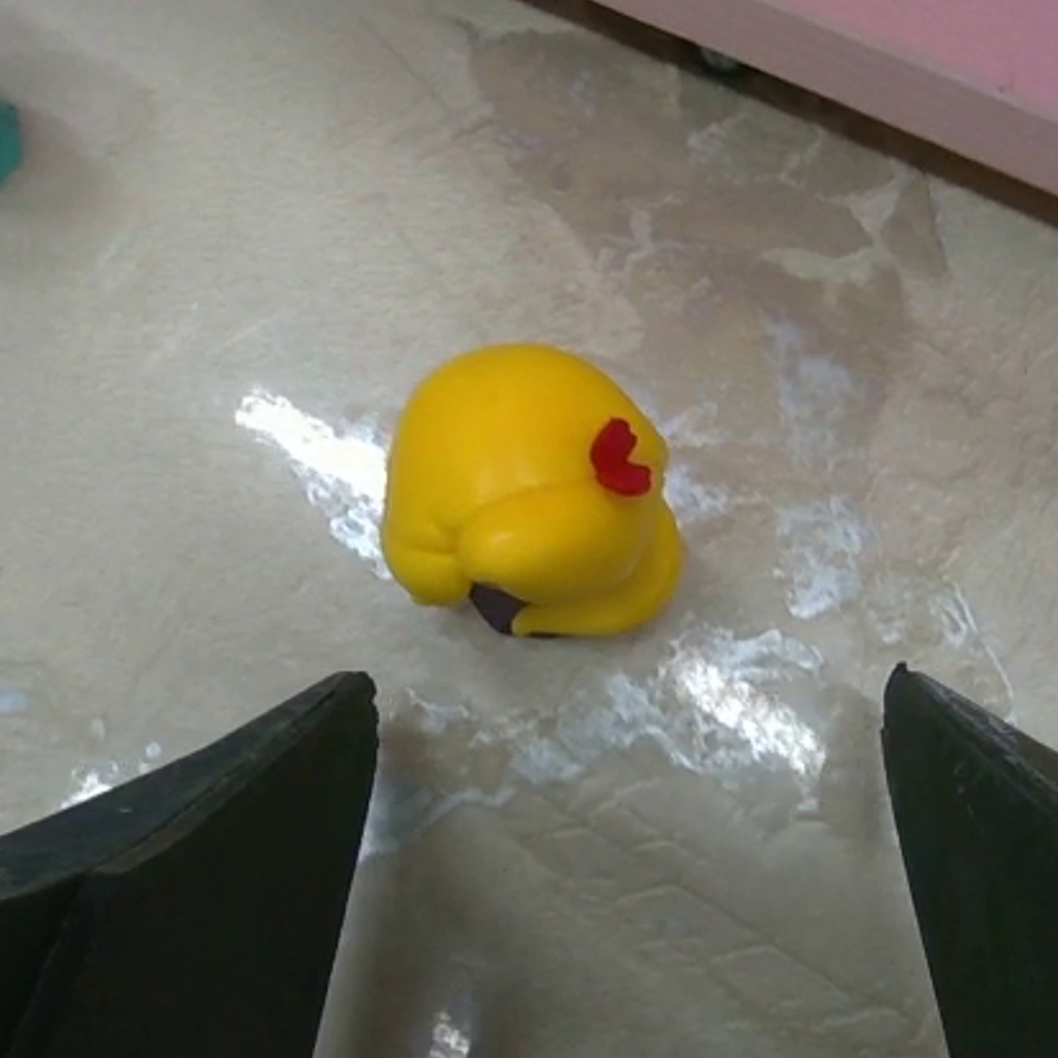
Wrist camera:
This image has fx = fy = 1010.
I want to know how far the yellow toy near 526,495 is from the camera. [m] ~0.113 m
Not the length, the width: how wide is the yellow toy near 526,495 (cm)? ~3.3 cm
